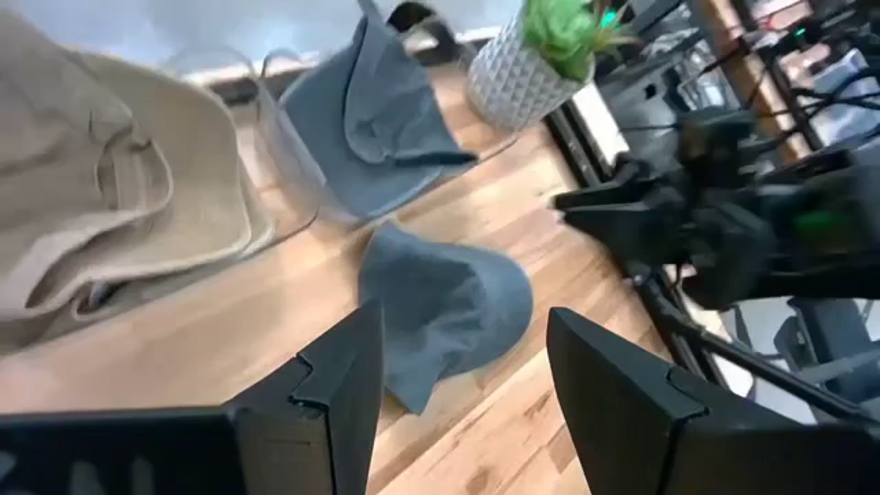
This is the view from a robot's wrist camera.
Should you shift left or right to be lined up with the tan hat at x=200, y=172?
That's left.

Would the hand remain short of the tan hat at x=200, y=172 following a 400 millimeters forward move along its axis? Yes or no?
No

